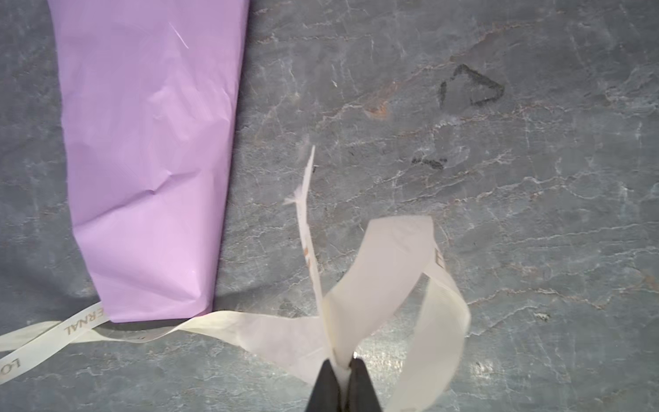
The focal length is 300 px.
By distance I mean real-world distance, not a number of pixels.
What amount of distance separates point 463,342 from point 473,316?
0.02 meters

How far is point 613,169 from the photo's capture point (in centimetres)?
21.1

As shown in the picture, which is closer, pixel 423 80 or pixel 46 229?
pixel 423 80

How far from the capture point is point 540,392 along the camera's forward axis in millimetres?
229

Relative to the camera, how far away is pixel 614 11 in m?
0.21

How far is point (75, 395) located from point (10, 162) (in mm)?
291

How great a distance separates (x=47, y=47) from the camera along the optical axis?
377 mm

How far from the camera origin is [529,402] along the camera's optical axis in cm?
23.2

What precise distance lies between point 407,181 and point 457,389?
0.558ft

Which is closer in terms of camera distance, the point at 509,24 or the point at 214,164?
the point at 509,24

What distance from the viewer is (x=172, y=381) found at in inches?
13.24

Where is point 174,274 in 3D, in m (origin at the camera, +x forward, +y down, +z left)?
(0.288, 0.060, 0.146)

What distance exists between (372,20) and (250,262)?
23.9 cm

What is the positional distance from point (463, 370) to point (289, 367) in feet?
0.52

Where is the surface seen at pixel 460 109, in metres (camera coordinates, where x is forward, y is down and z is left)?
(0.240, -0.074, -0.108)

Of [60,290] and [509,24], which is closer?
[509,24]

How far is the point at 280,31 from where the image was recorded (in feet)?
0.93

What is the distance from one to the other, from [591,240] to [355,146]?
7.68 inches

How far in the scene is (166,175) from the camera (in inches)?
10.94

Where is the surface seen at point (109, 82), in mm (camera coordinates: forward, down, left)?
(286, -108, 204)

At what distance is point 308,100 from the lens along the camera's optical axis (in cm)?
27.9
